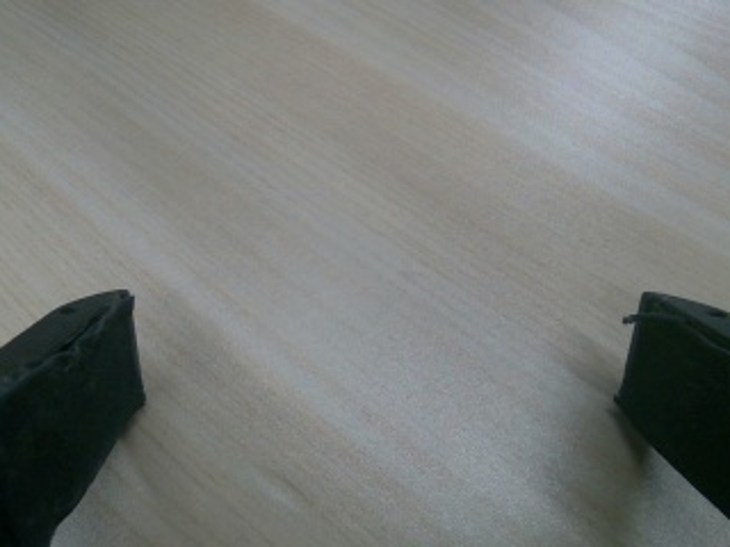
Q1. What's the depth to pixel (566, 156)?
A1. 0.130 metres

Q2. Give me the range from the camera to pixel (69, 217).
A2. 0.114 metres

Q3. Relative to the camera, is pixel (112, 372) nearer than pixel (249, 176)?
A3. Yes

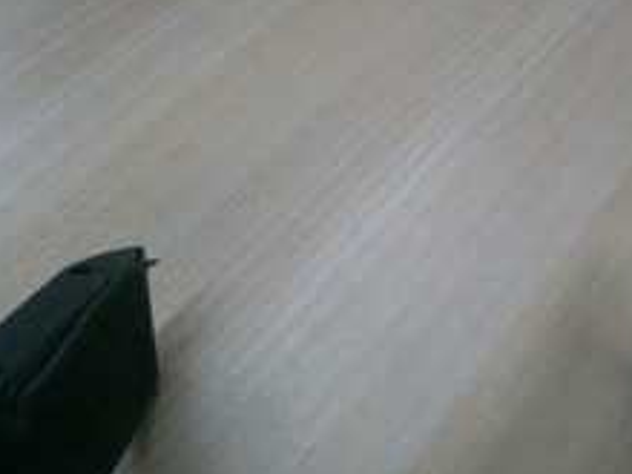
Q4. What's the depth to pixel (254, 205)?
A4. 0.121 metres

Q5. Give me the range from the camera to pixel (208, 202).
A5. 0.122 metres

